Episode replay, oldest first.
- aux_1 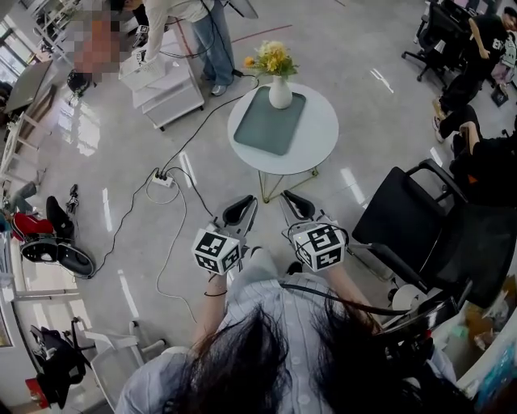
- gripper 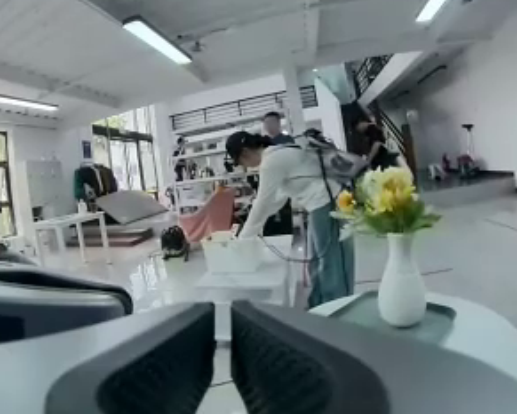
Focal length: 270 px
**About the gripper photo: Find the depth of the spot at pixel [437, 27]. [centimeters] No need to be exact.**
323 cm

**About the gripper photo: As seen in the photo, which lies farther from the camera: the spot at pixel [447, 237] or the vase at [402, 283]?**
The spot at pixel [447, 237]

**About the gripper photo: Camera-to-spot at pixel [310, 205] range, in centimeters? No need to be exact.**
147 cm

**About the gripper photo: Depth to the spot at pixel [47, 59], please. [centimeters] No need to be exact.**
254 cm

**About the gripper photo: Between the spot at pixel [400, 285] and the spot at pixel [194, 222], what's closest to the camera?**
The spot at pixel [400, 285]

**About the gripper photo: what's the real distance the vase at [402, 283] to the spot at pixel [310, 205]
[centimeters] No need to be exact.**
96 cm

